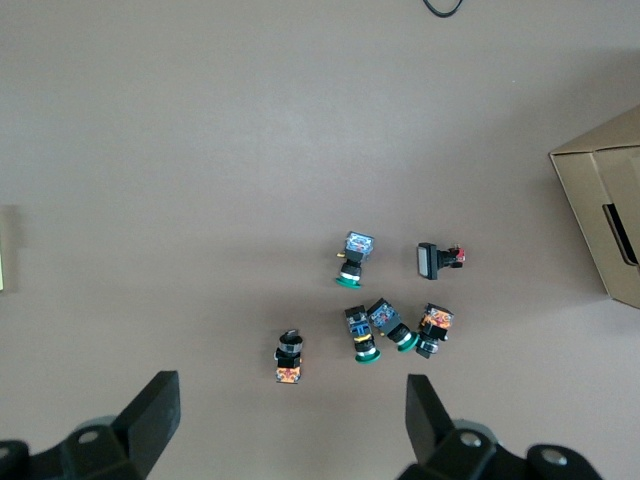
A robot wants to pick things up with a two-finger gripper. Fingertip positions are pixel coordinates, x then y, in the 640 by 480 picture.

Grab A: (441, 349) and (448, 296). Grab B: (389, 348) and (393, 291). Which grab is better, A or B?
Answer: B

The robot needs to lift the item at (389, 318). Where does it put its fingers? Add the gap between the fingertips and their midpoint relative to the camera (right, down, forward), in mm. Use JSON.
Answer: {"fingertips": [[386, 293], [394, 350]], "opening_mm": 89, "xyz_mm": [102, 121, 581]}

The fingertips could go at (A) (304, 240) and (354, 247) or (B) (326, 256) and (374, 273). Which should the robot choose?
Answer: B

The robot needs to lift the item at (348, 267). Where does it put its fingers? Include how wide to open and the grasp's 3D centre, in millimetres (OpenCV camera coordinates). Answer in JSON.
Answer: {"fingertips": [[333, 258], [379, 253]], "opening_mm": 67, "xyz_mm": [49, 21, 568]}

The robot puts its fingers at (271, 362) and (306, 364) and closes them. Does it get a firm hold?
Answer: Yes

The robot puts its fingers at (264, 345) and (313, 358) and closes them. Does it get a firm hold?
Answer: Yes

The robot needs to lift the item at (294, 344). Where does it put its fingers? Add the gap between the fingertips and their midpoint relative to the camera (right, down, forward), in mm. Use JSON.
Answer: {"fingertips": [[269, 353], [307, 356]], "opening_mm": 58, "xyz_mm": [-52, 172, 587]}

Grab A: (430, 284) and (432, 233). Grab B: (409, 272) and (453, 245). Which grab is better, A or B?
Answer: A

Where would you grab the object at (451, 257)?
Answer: [[439, 272], [440, 242]]

